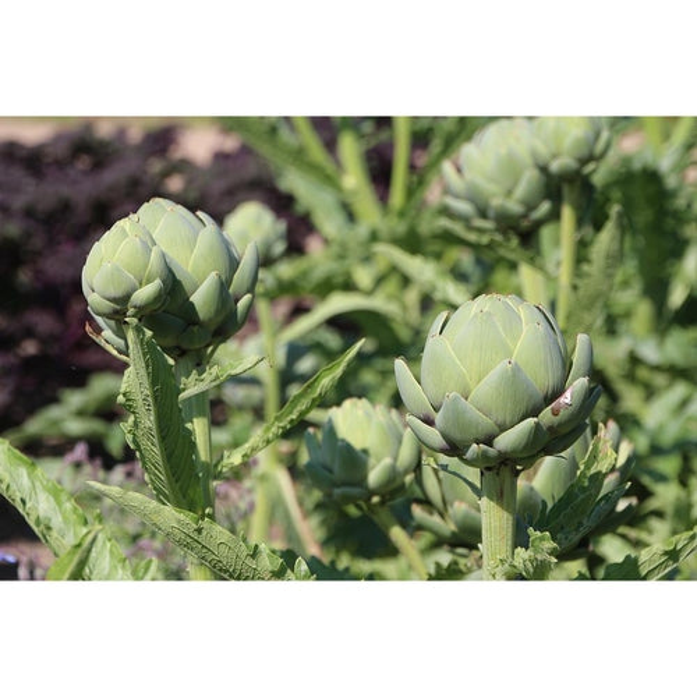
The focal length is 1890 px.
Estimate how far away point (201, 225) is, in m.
1.090
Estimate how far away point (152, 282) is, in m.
1.041
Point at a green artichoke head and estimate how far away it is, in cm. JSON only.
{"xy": [498, 384], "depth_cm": 95.9}
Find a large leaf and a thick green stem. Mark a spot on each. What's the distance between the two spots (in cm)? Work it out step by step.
Large leaf: pixel (204, 538), depth ≈ 102.5 cm
Thick green stem: pixel (202, 446), depth ≈ 111.3 cm
Gap in the image plane ≈ 4.6 cm
Depth gap = 111.3 - 102.5 = 8.8 cm
Straight-line distance = √(gap in the image plane² + depth gap²) = √(4.6² + 8.8²) = 9.9 cm
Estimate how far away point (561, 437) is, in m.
0.997
